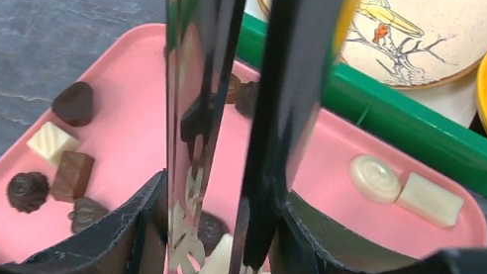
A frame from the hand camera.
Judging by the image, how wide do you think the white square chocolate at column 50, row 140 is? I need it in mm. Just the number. 23
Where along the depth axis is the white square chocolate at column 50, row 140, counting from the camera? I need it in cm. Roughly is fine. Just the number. 28
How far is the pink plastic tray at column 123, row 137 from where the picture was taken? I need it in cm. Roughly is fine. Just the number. 29
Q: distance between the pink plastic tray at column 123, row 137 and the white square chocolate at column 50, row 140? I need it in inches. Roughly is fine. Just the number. 2
